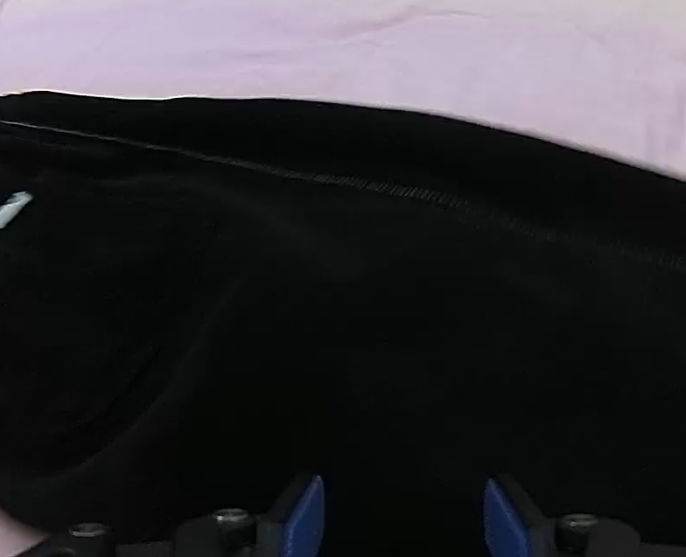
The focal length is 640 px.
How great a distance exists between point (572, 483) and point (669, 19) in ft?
1.357

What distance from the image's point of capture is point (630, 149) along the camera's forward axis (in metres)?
0.325

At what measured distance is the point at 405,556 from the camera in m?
0.159

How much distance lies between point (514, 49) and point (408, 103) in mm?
101

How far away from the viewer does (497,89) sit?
0.385 meters

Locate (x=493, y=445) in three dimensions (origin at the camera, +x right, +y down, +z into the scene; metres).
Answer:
(0.043, 0.048, 0.178)

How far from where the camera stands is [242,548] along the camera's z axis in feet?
0.304

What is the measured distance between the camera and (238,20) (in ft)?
1.736

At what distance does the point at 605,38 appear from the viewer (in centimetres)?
41.7

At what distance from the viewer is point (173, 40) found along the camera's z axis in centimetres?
52.1

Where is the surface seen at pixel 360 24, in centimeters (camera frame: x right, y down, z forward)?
(1.1, -20.0, 48.2)

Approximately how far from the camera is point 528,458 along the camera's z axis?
0.174m

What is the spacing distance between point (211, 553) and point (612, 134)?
0.328 meters

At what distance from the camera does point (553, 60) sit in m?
0.403

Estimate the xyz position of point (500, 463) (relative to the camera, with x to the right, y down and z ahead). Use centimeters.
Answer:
(4.4, 5.2, 17.4)
